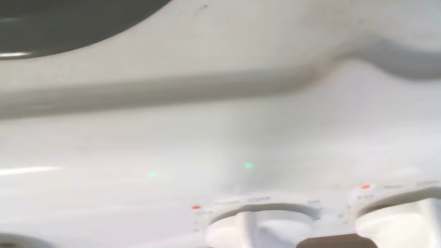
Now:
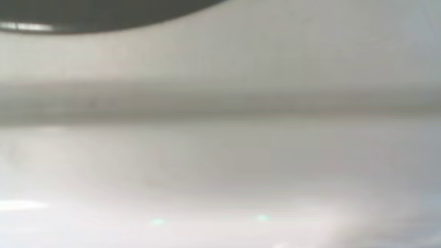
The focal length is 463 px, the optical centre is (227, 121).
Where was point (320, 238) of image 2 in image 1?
[211, 184]
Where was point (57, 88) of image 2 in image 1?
[23, 94]
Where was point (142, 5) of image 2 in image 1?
[76, 35]
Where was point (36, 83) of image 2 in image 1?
[9, 92]
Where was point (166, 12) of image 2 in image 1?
[92, 38]
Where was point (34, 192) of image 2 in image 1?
[9, 161]
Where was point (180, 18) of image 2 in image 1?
[103, 41]
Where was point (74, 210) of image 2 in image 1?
[36, 172]
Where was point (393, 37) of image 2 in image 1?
[249, 43]
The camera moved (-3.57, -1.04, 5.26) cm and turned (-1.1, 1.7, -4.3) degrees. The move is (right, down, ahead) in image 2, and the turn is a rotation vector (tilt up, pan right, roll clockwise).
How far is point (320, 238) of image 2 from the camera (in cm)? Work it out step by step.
Match in image 1: (211, 184)
Lens distortion: small
With the camera's turn undone = (211, 184) rotated by (1.1, -1.7, 4.3) degrees = (193, 173)
Shift in x = 193 - 320 = -127 px
Pixels from centre = 193 - 227 = -34 px
Depth = (focal length * move right - pixels from centre * move ahead) / shift = (463 * (-3.57) - (-34) * 5.26) / (-127) = (-1652.91 - (-178.84)) / (-127) = -1474.07 / (-127) = 11.6 cm
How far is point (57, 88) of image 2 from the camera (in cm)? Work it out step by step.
Match in image 1: (23, 94)
Lens distortion: small
With the camera's turn undone = (23, 94) rotated by (1.1, -1.7, 4.3) degrees = (9, 69)
Shift in x = 9 - 57 = -48 px
Pixels from centre = 9 - 227 = -218 px
Depth = (focal length * move right - pixels from centre * move ahead) / shift = (463 * (-3.57) - (-218) * 5.26) / (-48) = (-1652.91 - (-1146.68)) / (-48) = -506.23 / (-48) = 10.5 cm
